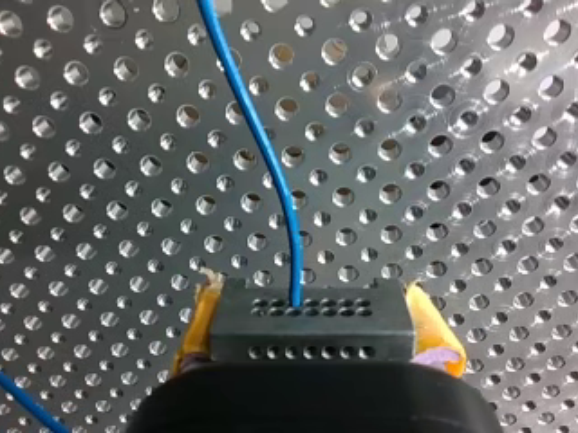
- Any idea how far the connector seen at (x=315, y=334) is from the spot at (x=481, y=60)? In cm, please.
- The distance is about 14.3cm.
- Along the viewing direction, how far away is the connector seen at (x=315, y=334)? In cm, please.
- I'd estimate 10.7cm.
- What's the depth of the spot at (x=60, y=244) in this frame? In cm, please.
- Depth: 25.4cm.
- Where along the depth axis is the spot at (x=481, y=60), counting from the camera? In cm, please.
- About 20.3cm from the camera.
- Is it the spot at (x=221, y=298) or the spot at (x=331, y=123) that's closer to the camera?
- Looks like the spot at (x=221, y=298).
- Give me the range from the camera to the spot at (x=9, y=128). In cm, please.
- Estimated at 22.8cm.
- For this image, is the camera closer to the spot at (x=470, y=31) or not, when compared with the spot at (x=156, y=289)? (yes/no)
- yes
